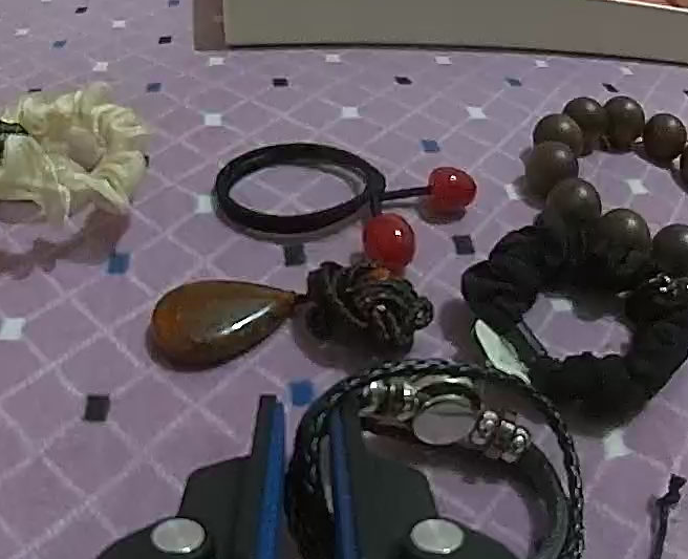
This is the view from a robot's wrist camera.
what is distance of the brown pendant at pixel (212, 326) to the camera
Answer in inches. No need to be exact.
6 inches.
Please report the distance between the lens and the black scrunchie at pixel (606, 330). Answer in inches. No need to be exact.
7 inches.
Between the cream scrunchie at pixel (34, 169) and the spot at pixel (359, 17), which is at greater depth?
The spot at pixel (359, 17).
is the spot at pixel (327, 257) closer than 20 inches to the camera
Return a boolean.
True
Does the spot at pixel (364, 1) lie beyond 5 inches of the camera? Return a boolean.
True
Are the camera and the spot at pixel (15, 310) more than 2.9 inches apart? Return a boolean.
True
